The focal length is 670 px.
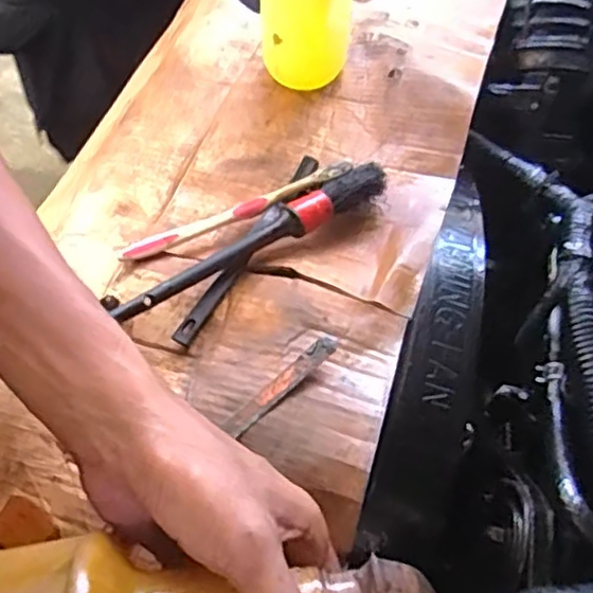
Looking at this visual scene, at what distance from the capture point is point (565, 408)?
463 millimetres

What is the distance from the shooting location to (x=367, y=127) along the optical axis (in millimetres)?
536

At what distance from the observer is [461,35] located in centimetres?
58.4

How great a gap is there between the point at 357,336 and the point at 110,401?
0.171 m

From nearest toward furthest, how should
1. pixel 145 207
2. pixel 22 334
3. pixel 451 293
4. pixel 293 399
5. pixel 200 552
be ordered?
pixel 200 552 → pixel 22 334 → pixel 293 399 → pixel 451 293 → pixel 145 207

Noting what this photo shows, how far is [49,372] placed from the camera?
30.9 cm

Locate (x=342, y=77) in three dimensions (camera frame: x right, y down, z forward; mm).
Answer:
(39, -188, 567)

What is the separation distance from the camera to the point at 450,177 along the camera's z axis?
50.8 cm

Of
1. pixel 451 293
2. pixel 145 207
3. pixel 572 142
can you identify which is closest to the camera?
pixel 451 293

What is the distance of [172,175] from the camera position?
51.5 cm

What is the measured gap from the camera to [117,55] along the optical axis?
0.986 m

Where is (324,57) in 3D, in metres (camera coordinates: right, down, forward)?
(0.021, -0.185, 0.508)

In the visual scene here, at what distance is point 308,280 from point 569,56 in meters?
0.365

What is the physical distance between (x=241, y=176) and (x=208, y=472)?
0.277 m

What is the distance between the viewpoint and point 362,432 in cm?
38.1

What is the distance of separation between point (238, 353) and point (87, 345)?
5.03 inches

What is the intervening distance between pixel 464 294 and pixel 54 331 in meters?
0.271

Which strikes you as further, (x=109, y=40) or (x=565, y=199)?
(x=109, y=40)

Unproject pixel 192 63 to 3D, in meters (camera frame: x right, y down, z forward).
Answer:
(-0.095, -0.211, 0.585)

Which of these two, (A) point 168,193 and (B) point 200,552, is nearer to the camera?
(B) point 200,552

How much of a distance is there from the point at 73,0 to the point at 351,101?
60.7cm

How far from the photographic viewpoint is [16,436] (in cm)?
40.2

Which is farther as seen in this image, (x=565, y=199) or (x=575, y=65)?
(x=575, y=65)
